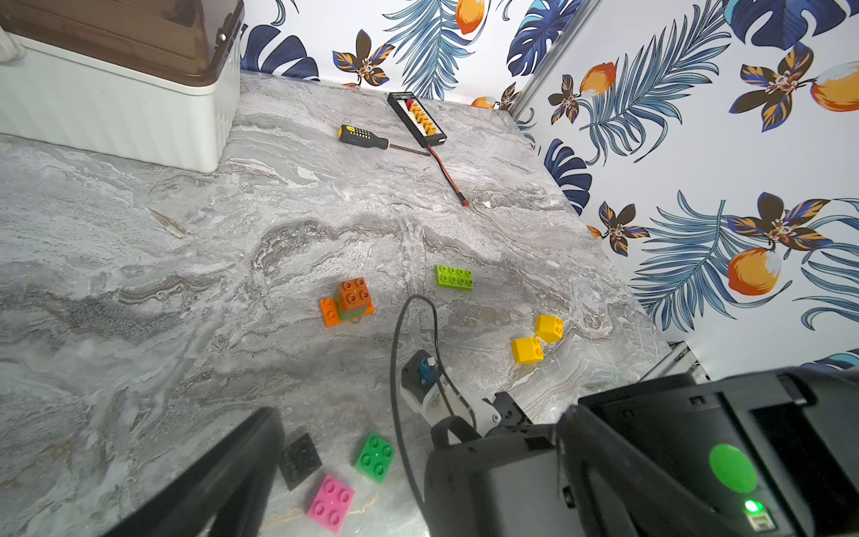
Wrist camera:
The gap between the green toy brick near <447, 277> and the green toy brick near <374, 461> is 21.7 cm.
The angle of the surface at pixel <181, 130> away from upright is 5°.
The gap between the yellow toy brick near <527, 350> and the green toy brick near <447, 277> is 10.0 cm.
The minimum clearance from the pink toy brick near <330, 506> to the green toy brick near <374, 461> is 1.7 cm.
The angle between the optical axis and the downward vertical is 40°.
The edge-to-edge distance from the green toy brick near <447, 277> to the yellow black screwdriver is 21.2 cm.
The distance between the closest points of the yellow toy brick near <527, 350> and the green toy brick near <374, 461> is 22.6 cm.
